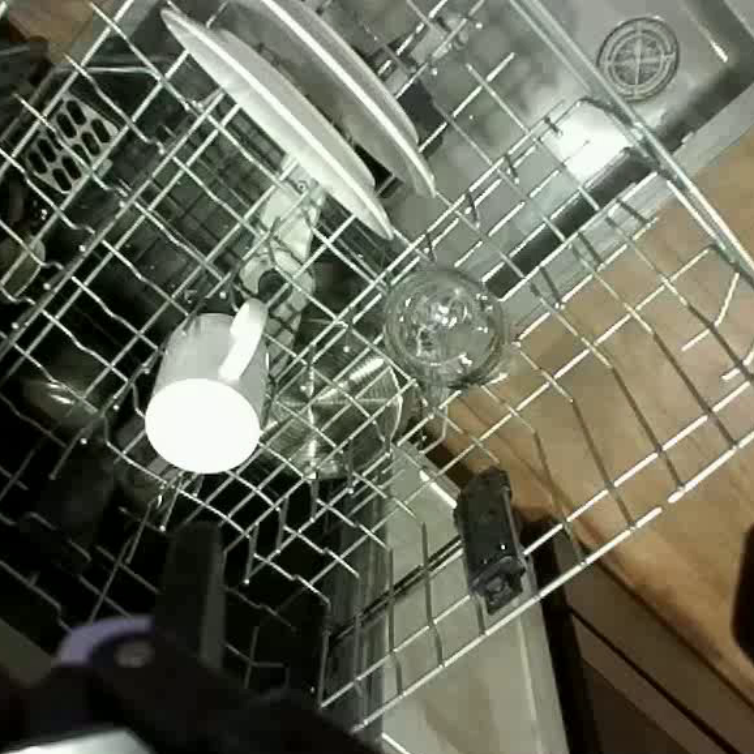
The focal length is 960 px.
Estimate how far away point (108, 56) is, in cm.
72.7
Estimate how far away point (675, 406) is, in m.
1.25
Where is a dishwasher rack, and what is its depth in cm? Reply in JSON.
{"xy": [72, 210], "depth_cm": 76.5}
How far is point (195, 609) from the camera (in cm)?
12.9
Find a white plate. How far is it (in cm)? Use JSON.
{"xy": [264, 93], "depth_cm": 51.7}
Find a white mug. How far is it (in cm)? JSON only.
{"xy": [211, 376], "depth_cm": 66.3}
